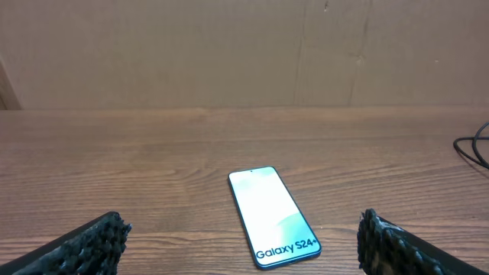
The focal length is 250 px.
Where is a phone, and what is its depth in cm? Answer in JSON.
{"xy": [284, 244], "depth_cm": 27.1}
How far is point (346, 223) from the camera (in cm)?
30.8
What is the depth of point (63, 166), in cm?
40.3
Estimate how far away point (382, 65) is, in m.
0.597
